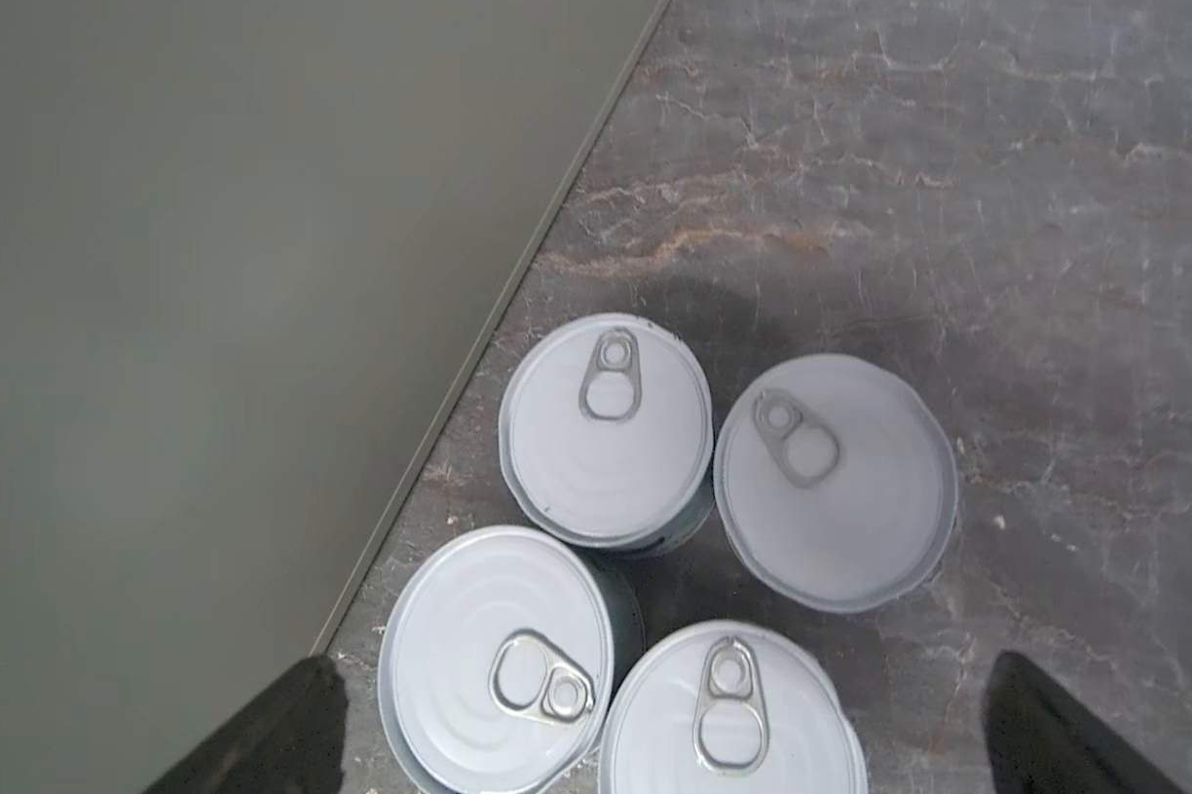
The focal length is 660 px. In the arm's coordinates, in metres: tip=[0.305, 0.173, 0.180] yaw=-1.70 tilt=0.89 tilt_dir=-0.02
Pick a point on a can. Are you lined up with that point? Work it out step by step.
Can: at (733, 762)
Spot straight below the gripper: (703, 666)
Error right in the picture ≈ 0.008 m
Error up in the picture ≈ -0.022 m
Picture right, in the arm's axes = (cos(yaw), sin(yaw)) = (cos(-1.70), sin(-1.70)) = (-0.129, -0.992)
Picture up, in the arm's axes = (-sin(yaw), cos(yaw)) = (0.992, -0.129)
Move = error right × picture right + error up × picture up = 0.008 × (-0.129, -0.992) + (-0.022) × (0.992, -0.129) = (-0.023, -0.005) m
Goal = tip + move = (0.305, 0.173) + (-0.023, -0.005) = (0.282, 0.168) m
Distance to move = √((-0.023)² + (-0.005)²) = 0.024 m
Lined up (within 0.02 m)? 0.024 ≥ 0.02, so no
